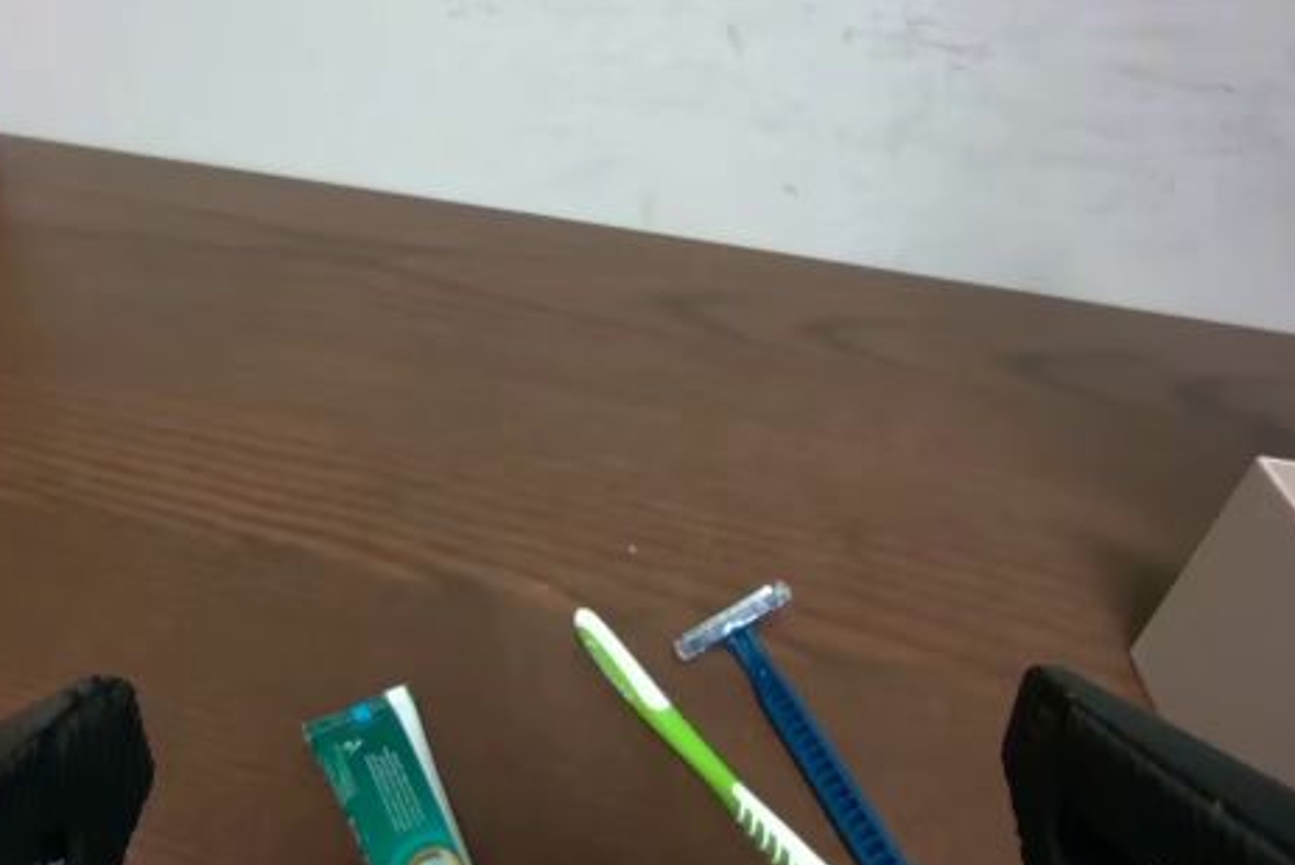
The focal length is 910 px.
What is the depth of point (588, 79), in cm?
56.7
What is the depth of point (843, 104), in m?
0.55
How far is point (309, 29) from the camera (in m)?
0.58
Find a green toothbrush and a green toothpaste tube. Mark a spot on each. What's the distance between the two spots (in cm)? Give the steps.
Green toothbrush: pixel (792, 858), depth ~ 24.5 cm
Green toothpaste tube: pixel (370, 746), depth ~ 26.4 cm
Offset in the image plane ~ 12.0 cm
Depth offset = 26.4 - 24.5 = 1.9 cm
Straight-line distance = sqrt(offset in the image plane**2 + depth offset**2) = sqrt(12.0**2 + 1.9**2) = 12.1 cm
